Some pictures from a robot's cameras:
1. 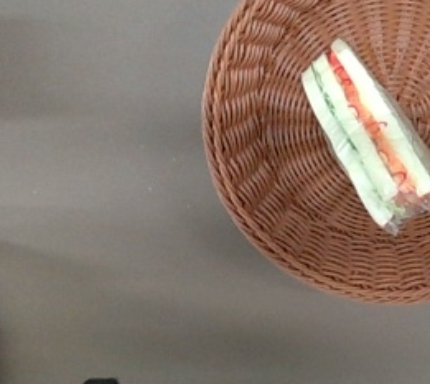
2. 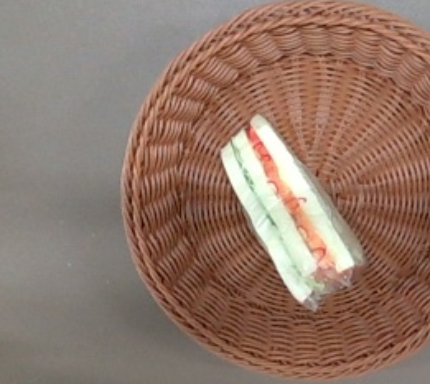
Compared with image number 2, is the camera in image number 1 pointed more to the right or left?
left
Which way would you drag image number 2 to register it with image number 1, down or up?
up
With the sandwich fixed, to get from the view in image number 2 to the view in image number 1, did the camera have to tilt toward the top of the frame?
no
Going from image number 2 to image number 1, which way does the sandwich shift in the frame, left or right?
right
